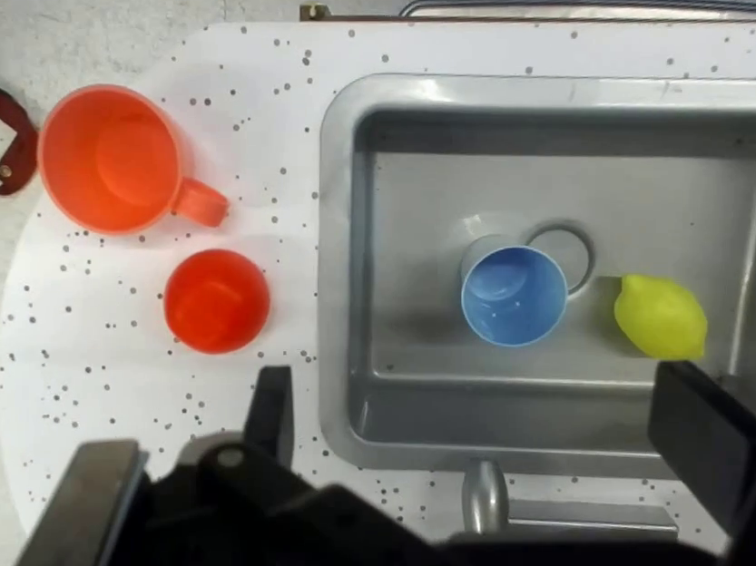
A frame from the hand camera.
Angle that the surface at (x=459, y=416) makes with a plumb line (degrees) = 11
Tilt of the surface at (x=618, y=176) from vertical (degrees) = 89
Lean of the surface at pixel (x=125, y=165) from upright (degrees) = 89
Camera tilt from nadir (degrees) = 11
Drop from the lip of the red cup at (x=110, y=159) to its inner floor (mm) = 39
